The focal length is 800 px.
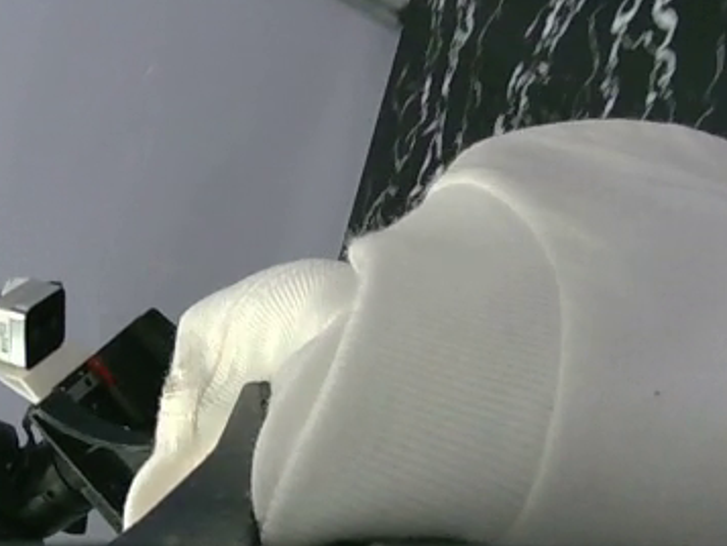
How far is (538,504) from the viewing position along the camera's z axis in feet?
0.262

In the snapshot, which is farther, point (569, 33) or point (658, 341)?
point (569, 33)

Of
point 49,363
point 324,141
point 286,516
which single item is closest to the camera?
point 286,516

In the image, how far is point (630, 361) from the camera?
0.280 ft

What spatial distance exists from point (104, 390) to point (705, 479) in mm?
420

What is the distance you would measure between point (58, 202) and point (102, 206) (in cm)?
4.9

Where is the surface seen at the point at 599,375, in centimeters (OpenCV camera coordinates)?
(2.4, 1.1, 8.3)

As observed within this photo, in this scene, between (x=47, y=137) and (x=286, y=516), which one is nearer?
(x=286, y=516)

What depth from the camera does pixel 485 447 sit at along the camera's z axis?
7.9 cm

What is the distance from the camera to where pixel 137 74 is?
2.852 ft

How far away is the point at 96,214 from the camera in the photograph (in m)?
0.861

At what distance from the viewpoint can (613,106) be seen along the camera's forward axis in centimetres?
71.5

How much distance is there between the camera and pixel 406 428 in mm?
79

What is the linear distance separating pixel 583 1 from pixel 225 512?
779 millimetres

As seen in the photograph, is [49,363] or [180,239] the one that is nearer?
[49,363]

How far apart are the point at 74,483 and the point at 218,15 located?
63.1 centimetres

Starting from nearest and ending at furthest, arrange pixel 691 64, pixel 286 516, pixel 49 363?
pixel 286 516
pixel 49 363
pixel 691 64

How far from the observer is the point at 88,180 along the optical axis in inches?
33.48

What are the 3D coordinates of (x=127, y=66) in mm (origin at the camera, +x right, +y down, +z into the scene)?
(-259, -226, 860)

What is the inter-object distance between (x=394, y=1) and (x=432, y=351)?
1.006 metres

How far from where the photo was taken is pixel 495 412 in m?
0.080

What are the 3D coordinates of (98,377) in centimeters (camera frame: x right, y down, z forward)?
(-15.7, 6.2, 46.0)

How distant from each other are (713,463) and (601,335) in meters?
0.017
